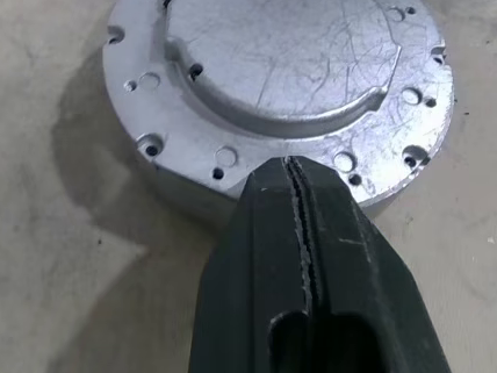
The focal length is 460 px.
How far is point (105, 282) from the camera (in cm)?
11.8
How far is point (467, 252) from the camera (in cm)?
12.7
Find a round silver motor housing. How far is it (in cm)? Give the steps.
Pixel: (260, 45)
Edge pixels: (107, 85), (444, 57)
Span in the image = sqrt((444 - 107)^2 + (85 - 57)^2) = 338 px
Actual span ≈ 8.6 cm
Depth = focal length * actual span / span in the image = 460 * 8.6 / 338 = 11.7 cm
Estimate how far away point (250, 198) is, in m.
0.080
